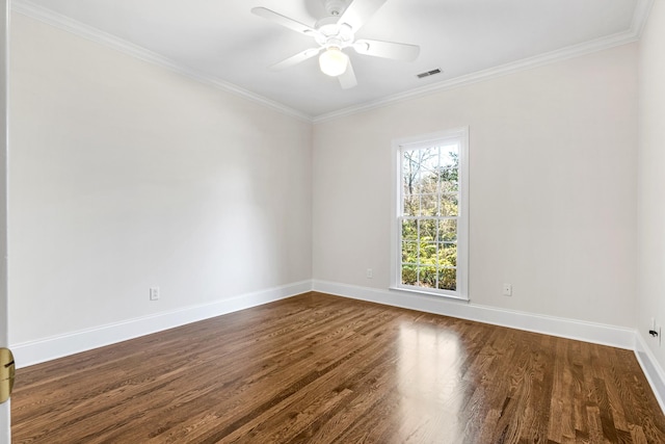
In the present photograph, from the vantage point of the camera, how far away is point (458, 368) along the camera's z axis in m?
2.48

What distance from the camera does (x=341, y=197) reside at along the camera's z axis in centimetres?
495

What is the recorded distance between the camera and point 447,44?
3.08 meters

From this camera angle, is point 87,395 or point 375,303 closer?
point 87,395

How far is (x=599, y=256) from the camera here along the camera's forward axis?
9.91 ft

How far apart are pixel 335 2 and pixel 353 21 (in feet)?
0.86

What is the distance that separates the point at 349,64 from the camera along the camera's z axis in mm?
2742

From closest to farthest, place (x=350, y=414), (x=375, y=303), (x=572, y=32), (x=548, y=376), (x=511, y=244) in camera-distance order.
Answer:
(x=350, y=414)
(x=548, y=376)
(x=572, y=32)
(x=511, y=244)
(x=375, y=303)

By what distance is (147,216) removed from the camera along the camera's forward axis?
3258 millimetres

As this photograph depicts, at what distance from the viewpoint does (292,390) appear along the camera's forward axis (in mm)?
2150

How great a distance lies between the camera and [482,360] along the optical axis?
2.63 meters

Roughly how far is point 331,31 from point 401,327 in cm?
291

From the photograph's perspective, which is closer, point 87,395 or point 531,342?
point 87,395

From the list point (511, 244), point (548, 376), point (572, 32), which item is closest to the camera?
point (548, 376)

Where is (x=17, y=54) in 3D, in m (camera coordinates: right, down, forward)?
(-2.47, -1.31, 2.49)

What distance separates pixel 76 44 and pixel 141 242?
1.85 metres

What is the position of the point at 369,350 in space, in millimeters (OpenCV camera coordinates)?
(327, 1142, 2816)

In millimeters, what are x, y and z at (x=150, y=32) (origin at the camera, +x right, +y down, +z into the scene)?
(-1677, -1739, 2922)

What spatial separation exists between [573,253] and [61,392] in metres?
4.39

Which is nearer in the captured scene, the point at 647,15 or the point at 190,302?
the point at 647,15

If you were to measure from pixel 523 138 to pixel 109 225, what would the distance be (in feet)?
14.0

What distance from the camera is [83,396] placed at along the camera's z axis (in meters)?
2.07

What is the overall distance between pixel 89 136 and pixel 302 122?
2.96 metres
